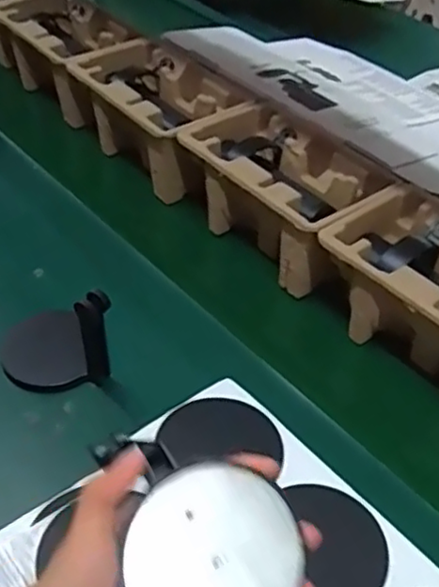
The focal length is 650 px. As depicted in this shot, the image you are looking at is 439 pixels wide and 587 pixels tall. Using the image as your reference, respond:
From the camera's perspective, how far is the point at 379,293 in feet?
2.044

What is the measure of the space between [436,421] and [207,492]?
37.5cm

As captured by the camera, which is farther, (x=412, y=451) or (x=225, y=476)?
(x=412, y=451)

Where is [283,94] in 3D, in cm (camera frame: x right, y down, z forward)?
(8.3, -25.7, 87.6)

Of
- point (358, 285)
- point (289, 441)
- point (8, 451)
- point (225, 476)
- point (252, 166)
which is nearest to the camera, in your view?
point (225, 476)

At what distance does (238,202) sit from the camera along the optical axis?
2.520 feet

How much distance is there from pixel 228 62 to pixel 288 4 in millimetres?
615

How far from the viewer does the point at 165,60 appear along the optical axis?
2.993ft

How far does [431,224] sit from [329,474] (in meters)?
0.328

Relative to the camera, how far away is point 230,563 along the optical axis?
1.062 feet

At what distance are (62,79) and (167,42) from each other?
0.156 meters

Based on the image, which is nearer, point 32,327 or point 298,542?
point 298,542

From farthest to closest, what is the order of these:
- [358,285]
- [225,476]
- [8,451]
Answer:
[358,285] → [8,451] → [225,476]

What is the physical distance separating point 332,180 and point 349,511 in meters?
0.401

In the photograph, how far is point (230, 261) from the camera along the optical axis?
0.805m

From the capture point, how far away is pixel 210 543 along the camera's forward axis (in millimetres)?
323

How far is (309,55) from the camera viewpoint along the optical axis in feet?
3.255

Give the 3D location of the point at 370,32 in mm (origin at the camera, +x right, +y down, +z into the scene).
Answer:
(350, -600, 1565)

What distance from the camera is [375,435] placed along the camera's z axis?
677 mm

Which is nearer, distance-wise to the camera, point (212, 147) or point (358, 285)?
point (358, 285)

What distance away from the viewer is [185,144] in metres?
0.759

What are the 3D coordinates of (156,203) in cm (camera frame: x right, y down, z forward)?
(-8.4, -11.8, 88.2)

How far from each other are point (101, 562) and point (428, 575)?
23.4 cm
